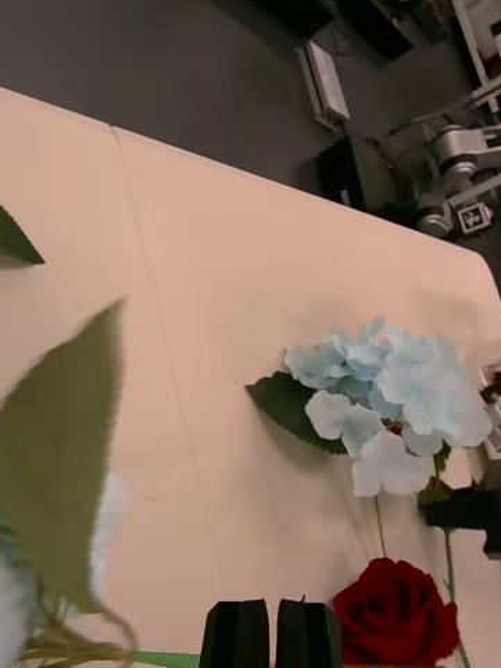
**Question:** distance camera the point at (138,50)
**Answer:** The camera is 5.7 ft from the point at (138,50).

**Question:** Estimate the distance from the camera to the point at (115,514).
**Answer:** Estimated at 0.9 ft.

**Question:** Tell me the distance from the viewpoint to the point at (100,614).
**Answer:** 0.9 ft.

